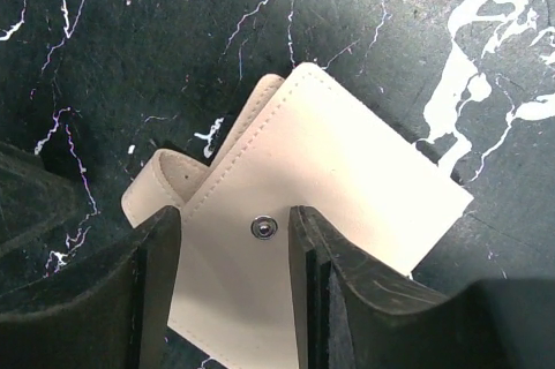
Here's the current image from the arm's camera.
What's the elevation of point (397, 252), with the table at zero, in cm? 1.5 cm
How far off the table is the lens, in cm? 15.6 cm
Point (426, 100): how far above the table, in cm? 0.0 cm
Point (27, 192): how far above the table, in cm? 3.4 cm
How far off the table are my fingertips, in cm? 2.0 cm
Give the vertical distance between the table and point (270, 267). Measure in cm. 1.7 cm
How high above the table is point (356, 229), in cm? 1.5 cm
